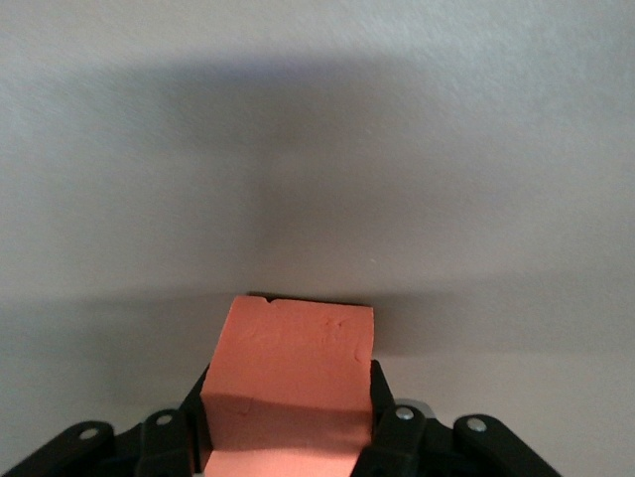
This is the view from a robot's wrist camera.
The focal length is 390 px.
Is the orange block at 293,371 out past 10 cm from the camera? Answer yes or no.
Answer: yes
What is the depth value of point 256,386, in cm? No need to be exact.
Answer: 13 cm
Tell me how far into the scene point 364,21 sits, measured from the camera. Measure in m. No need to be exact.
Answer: 0.12 m
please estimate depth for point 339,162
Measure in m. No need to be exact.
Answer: 0.14 m
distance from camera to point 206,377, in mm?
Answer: 126 mm
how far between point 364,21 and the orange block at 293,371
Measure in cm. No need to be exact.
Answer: 12 cm
